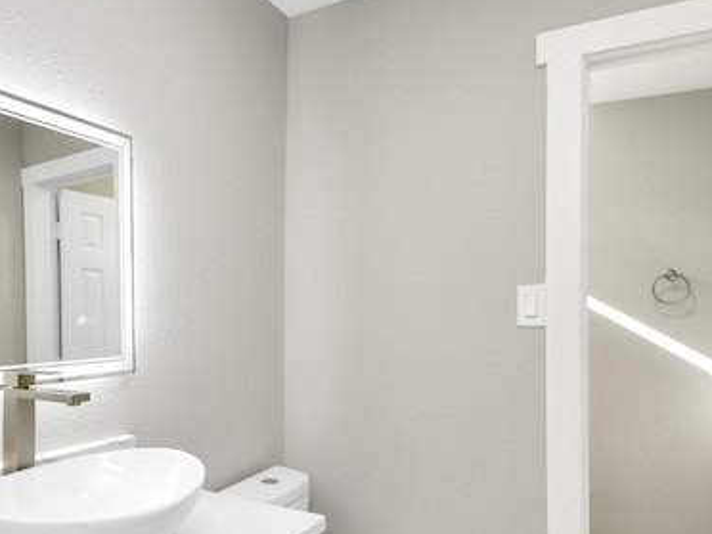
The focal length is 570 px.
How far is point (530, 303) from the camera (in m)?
1.64
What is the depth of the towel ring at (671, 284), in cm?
278.1
